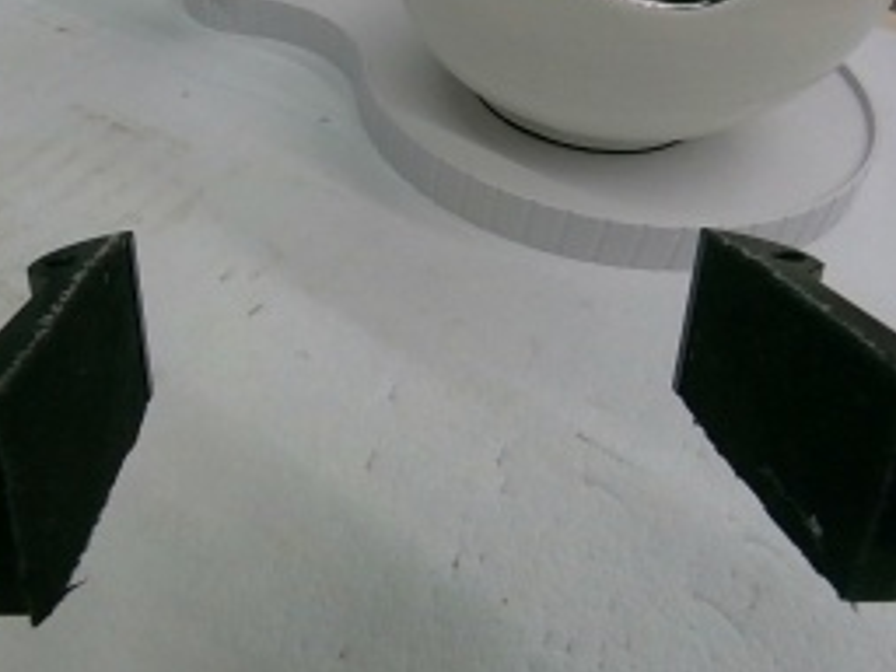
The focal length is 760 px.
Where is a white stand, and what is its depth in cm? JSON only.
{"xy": [614, 208], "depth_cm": 20.4}
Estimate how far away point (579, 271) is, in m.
0.205
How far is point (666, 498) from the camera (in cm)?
15.9
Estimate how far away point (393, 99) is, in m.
0.235
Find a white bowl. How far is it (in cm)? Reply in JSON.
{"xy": [614, 68], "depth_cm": 17.7}
